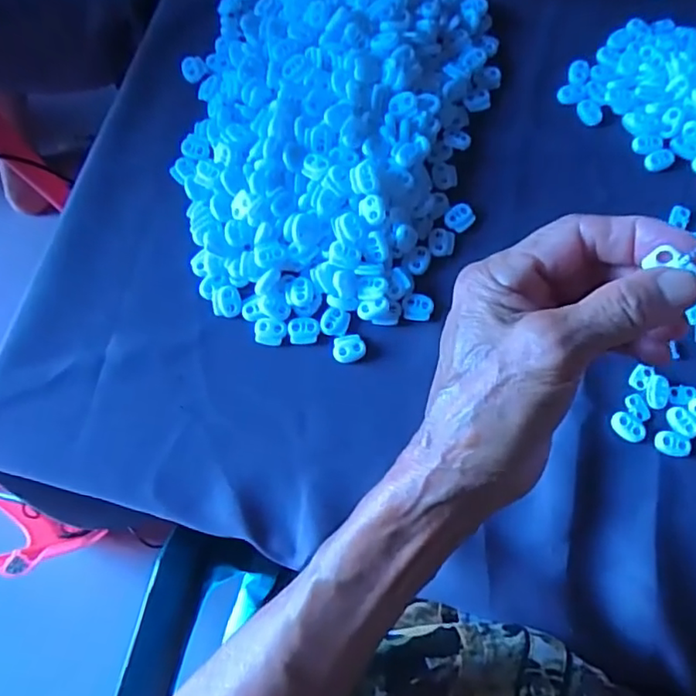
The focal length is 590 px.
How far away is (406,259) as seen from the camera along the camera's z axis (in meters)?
0.423

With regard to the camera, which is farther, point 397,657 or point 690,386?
point 690,386

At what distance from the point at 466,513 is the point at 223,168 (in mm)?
311

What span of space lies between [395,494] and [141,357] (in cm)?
25.0

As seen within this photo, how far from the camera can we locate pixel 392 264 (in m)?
0.417

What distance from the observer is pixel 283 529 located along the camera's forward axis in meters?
0.377

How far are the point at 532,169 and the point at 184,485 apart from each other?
33.9cm

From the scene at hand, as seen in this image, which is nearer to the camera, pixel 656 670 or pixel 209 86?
pixel 656 670

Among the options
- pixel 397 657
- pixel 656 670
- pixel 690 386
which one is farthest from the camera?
pixel 690 386

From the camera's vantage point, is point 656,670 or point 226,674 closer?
point 226,674

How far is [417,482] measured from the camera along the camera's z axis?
0.711 feet

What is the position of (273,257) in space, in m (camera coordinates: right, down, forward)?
(-0.052, -0.062, 0.411)

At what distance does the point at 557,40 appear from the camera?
47.9 centimetres

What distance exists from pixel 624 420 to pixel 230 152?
33.1 cm

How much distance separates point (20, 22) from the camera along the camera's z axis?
0.560 metres

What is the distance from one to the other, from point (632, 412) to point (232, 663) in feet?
0.957

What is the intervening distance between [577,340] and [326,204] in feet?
0.848

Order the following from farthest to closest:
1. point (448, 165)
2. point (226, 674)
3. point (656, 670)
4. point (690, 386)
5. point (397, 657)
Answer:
point (448, 165) → point (690, 386) → point (656, 670) → point (397, 657) → point (226, 674)

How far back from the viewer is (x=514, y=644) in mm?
318

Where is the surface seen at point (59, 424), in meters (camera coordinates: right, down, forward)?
(-0.193, 0.051, 0.397)

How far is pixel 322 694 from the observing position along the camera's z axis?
0.846 ft

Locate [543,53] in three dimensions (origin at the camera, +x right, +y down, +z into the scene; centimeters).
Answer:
(15.7, -23.7, 47.6)

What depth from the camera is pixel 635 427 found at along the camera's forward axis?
1.282ft
